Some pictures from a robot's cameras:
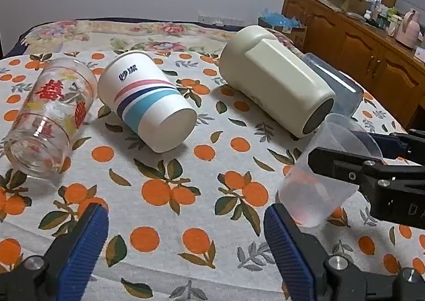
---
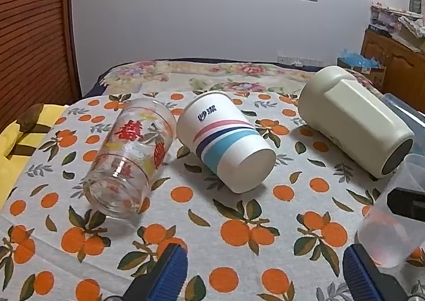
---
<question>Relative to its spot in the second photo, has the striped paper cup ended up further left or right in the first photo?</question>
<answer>left</answer>
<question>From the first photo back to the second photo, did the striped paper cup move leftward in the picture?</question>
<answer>no</answer>
